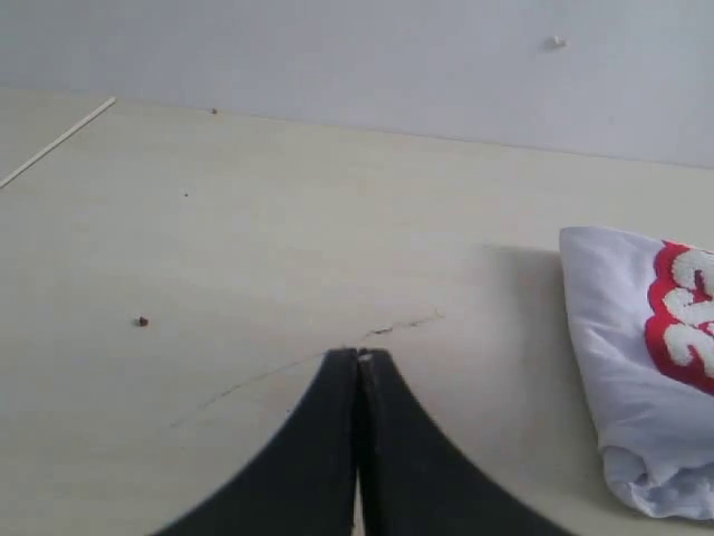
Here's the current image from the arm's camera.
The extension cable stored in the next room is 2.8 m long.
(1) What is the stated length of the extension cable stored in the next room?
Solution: 2.8 m
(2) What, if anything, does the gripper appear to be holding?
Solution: The gripper does not appear to be holding anything.
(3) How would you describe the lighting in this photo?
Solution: The lighting is soft and rather dim, with a gentle shadow beside the folded fabric.
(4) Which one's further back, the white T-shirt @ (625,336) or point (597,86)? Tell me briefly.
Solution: Point (597,86) is more distant.
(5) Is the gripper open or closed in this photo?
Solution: The gripper appears to be closed, with its two dark fingers together.
